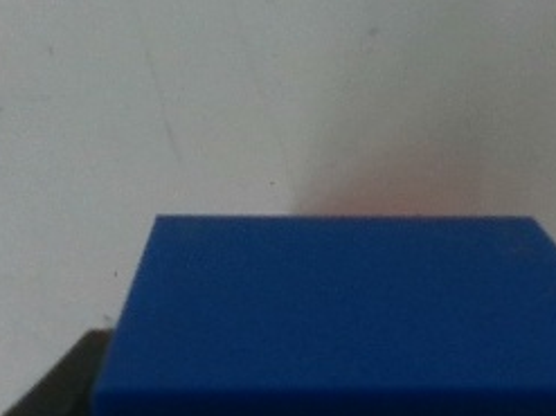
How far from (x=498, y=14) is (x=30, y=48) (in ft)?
0.39

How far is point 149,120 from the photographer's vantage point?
0.25 meters

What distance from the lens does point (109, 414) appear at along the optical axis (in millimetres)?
107

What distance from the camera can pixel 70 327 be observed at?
25.3cm

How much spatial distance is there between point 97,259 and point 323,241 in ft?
0.31

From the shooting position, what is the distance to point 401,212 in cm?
25.3

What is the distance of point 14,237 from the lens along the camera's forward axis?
9.95 inches

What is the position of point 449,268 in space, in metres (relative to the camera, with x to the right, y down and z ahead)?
(0.026, 0.009, 0.158)

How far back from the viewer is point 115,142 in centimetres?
25.3

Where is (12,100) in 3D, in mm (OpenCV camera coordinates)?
(-66, -27, 252)

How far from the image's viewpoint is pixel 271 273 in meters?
0.15

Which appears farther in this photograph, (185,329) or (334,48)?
(334,48)

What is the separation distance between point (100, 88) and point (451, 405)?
0.17 meters

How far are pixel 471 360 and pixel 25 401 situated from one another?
0.161 feet

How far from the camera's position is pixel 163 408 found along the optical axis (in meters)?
0.10

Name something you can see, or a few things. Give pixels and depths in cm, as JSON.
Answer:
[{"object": "blue cube", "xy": [383, 399], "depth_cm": 10.7}]

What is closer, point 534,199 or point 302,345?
point 302,345
